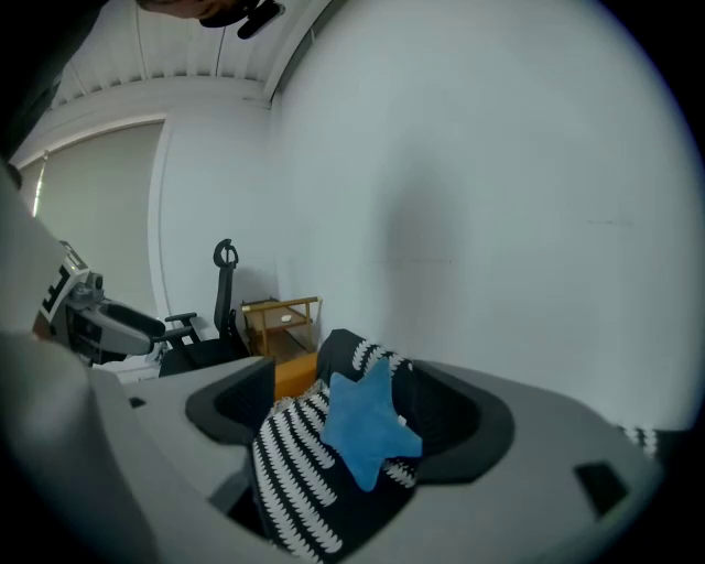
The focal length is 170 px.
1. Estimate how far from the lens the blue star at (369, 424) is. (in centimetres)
About 32.4 cm.
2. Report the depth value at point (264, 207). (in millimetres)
About 1269 mm.
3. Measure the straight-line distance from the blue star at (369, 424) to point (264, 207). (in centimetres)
About 154.0 cm.
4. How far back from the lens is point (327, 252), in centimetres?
About 75.2 cm.
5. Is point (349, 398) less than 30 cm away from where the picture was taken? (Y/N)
N.
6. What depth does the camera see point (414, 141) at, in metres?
About 0.344 m.
